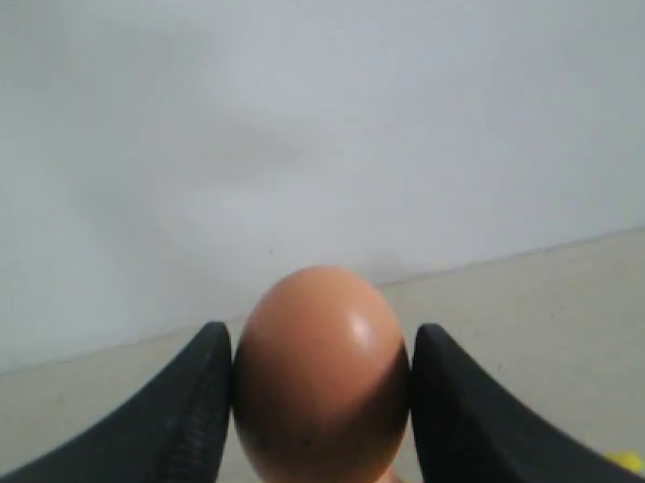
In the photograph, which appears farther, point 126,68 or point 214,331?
point 126,68

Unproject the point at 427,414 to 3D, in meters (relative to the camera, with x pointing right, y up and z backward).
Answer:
(0.020, -0.034, -0.103)

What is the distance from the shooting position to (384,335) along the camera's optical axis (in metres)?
0.11

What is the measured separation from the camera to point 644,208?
40.8 centimetres

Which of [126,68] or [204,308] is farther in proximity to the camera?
[204,308]

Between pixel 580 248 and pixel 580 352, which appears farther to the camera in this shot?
pixel 580 248

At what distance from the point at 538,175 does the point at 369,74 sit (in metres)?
0.15

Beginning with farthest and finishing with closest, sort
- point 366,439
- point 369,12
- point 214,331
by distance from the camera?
point 369,12 → point 214,331 → point 366,439

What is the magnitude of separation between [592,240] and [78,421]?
48.2 centimetres

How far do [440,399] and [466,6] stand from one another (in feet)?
1.01

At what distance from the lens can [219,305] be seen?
0.52 m

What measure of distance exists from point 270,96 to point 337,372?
319 mm

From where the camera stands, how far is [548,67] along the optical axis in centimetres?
35.3

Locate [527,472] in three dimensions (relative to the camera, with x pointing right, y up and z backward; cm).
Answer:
(2.6, -2.9, -6.7)

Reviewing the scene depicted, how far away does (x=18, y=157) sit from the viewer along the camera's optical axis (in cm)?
44.1

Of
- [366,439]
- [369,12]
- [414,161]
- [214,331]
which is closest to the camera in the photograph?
[366,439]

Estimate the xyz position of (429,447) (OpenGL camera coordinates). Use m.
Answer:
(0.014, -0.028, -0.071)

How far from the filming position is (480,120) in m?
0.38

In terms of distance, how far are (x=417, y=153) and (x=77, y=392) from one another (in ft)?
1.34

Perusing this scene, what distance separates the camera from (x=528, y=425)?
78mm

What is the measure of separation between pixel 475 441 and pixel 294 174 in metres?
0.36

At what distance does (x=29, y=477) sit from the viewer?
6.5 centimetres

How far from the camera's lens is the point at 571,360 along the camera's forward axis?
1.134 feet
